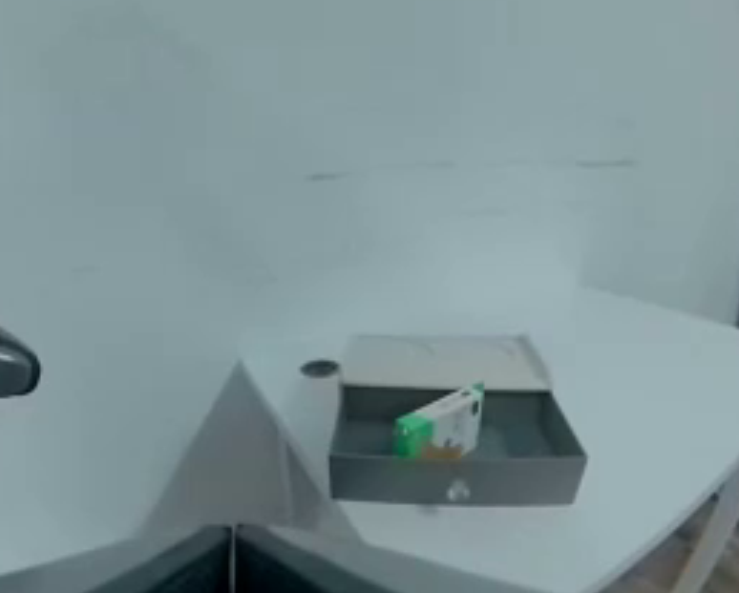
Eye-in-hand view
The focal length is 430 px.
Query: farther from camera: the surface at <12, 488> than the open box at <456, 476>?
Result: Yes
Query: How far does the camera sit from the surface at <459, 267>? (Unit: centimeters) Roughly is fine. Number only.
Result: 89
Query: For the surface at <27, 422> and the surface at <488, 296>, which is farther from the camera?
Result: surface at <488, 296>
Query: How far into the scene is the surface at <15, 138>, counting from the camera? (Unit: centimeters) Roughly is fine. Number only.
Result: 47
